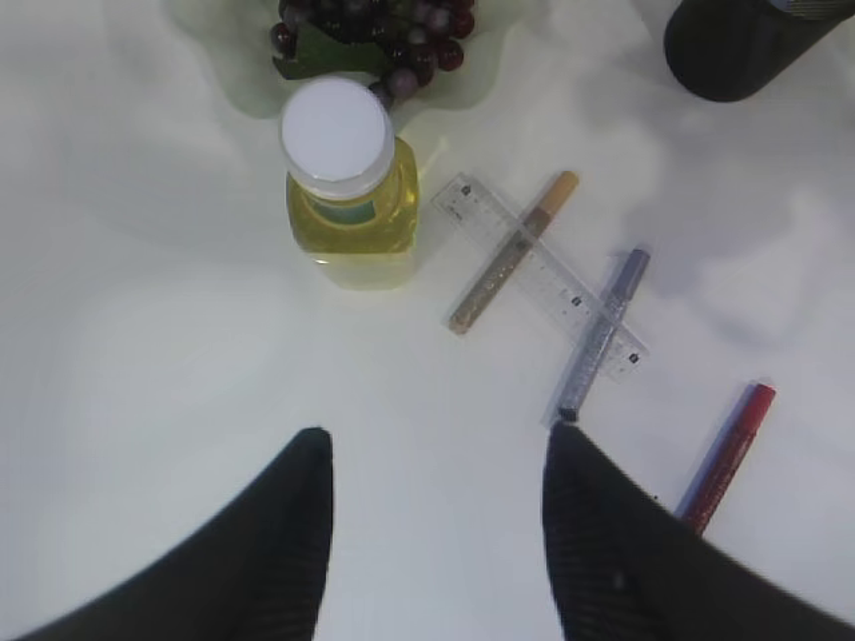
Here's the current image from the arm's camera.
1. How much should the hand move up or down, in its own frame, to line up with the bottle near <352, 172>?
Shift 1.2 in up.
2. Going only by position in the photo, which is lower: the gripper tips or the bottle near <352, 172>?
The gripper tips are lower in the photo.
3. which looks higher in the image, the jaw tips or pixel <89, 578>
The jaw tips are higher in the image.
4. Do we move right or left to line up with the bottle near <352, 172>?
Left, no doubt.
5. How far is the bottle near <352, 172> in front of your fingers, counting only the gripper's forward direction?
About 5.1 in along the axis.
